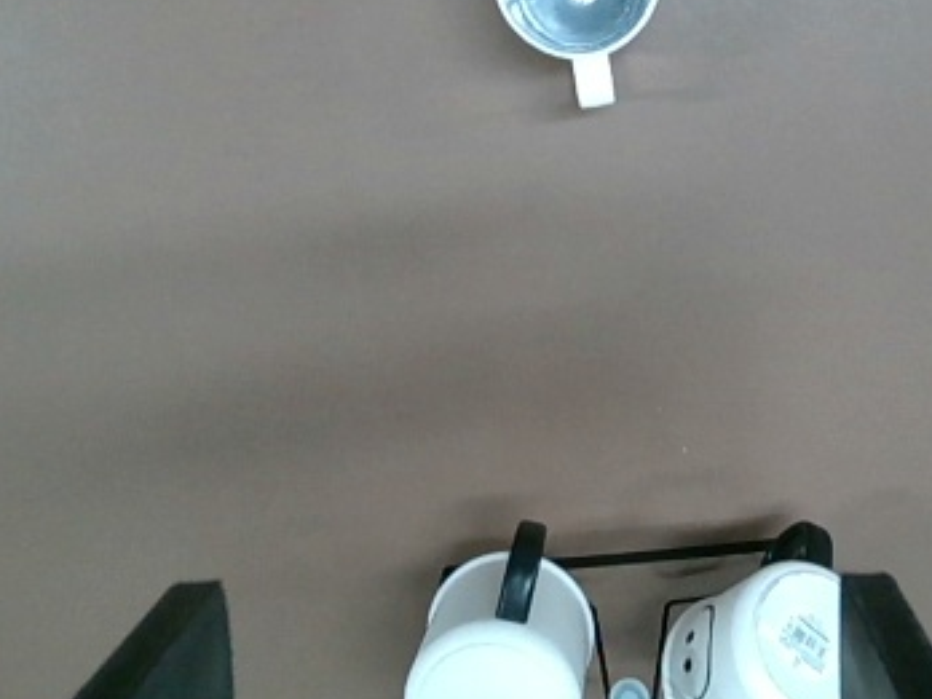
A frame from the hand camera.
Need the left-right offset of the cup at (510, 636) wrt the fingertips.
I'd say 3.2 cm left.
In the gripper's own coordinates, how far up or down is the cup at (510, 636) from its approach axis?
Shift 18.2 cm down to line up.
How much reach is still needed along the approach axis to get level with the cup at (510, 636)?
32.1 cm ahead.
